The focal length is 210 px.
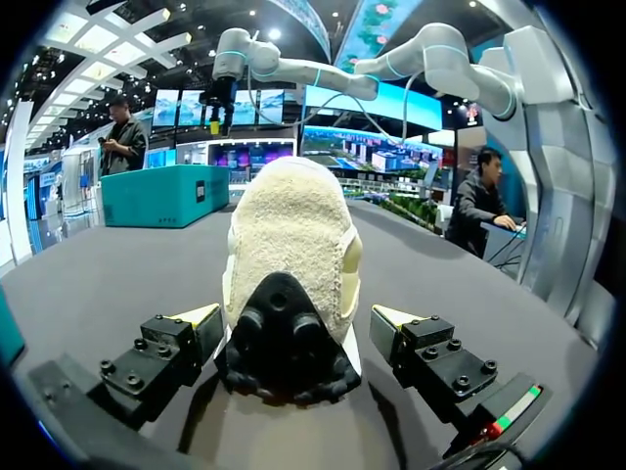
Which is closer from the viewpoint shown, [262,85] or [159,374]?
[159,374]

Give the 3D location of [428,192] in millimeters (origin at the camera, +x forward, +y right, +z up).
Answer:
(2352, 1605, 558)

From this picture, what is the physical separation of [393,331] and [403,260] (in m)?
0.24

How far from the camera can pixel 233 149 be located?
198.61 inches

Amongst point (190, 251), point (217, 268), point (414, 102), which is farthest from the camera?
point (414, 102)

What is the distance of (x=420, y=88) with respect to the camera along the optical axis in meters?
3.23

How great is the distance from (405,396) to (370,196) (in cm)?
252.3

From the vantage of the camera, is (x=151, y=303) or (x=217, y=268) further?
(x=217, y=268)

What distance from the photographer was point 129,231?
35.5cm

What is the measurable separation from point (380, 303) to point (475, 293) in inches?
5.58

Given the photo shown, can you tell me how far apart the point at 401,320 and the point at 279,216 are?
73mm

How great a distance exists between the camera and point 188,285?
19.7 cm

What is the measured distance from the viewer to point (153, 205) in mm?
374

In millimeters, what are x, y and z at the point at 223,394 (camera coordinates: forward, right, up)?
(86, -49, -92)

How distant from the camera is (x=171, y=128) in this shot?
392.7 centimetres

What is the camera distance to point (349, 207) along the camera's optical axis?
2.546ft

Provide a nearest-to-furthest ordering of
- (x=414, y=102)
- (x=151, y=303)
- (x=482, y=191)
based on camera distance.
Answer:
1. (x=151, y=303)
2. (x=482, y=191)
3. (x=414, y=102)

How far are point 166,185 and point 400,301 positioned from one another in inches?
18.52

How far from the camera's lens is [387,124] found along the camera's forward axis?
2385 millimetres

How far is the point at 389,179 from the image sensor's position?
7.966 feet

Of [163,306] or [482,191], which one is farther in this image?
[482,191]

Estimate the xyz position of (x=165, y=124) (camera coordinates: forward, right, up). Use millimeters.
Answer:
(3827, -3617, 2814)

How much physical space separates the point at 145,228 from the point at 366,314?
48.9 cm
